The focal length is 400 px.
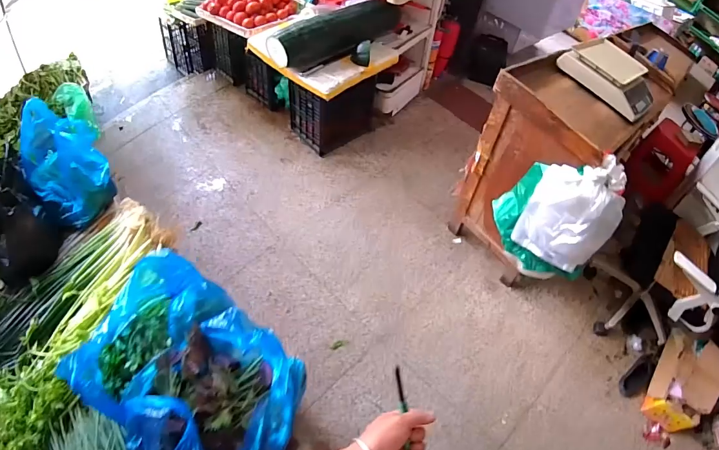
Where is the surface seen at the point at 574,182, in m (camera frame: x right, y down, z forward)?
(0.592, -0.129, 0.993)

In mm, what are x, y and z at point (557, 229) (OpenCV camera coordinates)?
(586, 6, 1081)

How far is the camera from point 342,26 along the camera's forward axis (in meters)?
1.617

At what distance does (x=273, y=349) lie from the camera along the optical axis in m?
0.716

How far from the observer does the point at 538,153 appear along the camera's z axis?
1.148 metres

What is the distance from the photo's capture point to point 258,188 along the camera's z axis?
1.864 meters

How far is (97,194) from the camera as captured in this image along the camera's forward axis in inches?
39.86

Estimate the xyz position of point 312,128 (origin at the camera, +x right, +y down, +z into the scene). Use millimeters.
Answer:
(-242, -471, 1910)

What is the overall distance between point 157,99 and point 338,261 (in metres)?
1.755

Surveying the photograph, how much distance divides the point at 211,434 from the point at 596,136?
120.8cm

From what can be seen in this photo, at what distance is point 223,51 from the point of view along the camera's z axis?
215.1 cm

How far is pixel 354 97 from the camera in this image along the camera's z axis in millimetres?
1776

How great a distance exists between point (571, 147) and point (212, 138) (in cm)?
177.9

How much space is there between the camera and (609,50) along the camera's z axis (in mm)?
1162

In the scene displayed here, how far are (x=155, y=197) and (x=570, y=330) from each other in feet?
6.744

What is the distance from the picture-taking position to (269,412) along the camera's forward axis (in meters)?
0.638

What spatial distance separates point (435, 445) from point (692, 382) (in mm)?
1060

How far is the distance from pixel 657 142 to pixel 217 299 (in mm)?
2202
